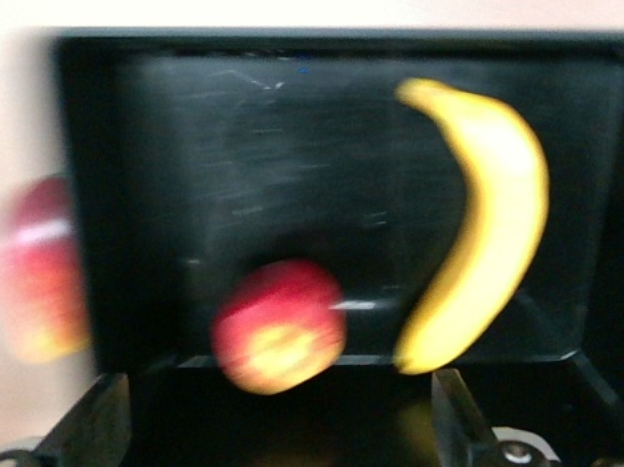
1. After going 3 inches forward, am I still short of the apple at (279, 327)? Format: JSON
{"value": true}
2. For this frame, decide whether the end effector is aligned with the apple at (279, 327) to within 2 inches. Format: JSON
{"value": true}
